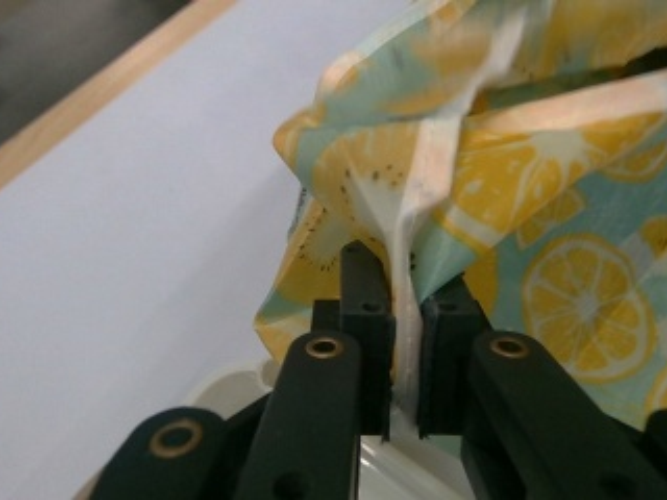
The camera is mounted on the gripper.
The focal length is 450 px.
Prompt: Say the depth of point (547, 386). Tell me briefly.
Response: Looks like 6.2cm.

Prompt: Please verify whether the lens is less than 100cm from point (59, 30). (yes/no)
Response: No.

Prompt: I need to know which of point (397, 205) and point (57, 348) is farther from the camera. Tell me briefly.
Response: The more distant is point (57, 348).

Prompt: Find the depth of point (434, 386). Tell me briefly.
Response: About 8.2cm from the camera.

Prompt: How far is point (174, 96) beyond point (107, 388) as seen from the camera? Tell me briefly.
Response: It's 11.5cm farther away.

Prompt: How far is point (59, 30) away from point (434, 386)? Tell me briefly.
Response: That's roughly 201.0cm.

